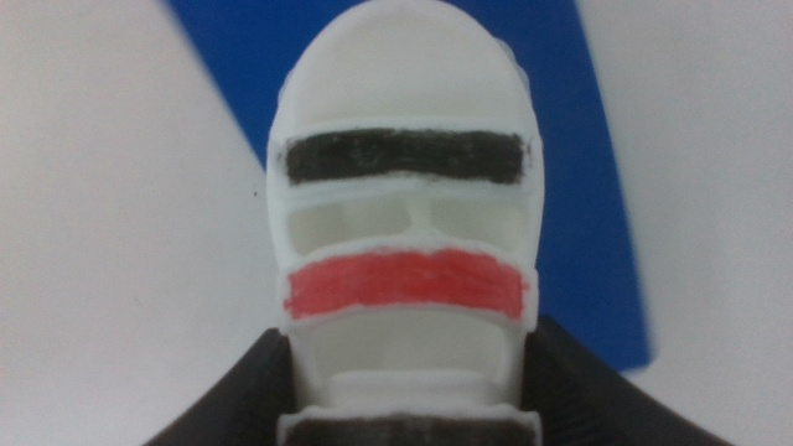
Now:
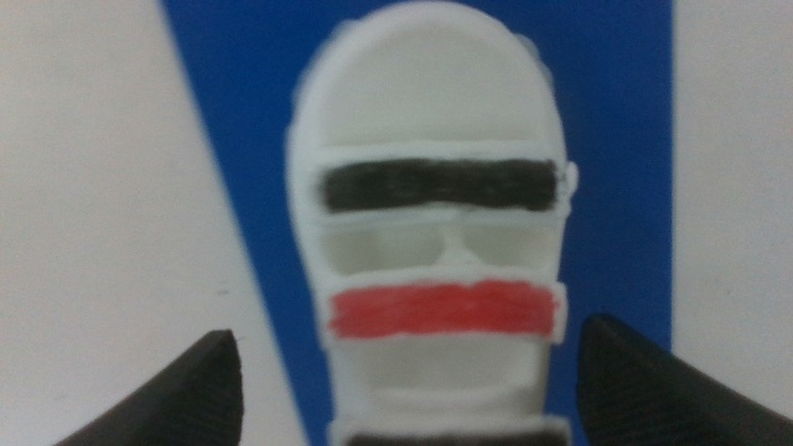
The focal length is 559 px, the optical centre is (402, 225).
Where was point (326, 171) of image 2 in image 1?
moved
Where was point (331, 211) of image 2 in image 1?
moved
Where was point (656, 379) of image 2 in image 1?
on the gripper
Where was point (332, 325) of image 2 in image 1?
moved
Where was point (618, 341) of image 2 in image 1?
on the gripper
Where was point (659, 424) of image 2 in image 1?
on the gripper
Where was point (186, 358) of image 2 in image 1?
on the gripper
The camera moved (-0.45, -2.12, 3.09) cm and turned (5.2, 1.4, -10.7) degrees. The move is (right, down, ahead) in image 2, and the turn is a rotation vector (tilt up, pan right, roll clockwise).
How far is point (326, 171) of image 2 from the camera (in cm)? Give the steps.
Match in image 1: it moved, so can't triangulate
Estimated depth ≈ 9.9 cm
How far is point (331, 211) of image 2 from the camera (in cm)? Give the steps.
Match in image 1: it moved, so can't triangulate
Estimated depth ≈ 10.0 cm
